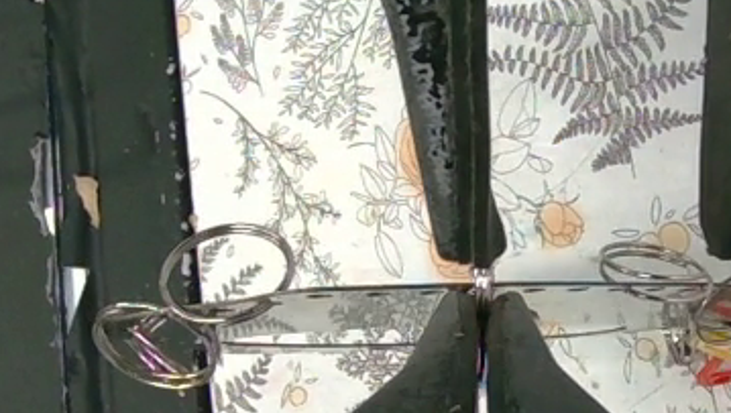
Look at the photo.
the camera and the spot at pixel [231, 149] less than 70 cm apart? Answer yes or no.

Yes

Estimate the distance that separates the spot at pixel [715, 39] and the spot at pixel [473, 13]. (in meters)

About 0.043 m

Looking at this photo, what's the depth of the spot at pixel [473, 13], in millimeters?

About 98 mm

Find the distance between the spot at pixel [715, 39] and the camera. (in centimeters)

About 11.9 cm

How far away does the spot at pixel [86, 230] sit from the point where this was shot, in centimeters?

About 40.8 cm

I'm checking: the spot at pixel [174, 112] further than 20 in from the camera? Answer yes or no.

No

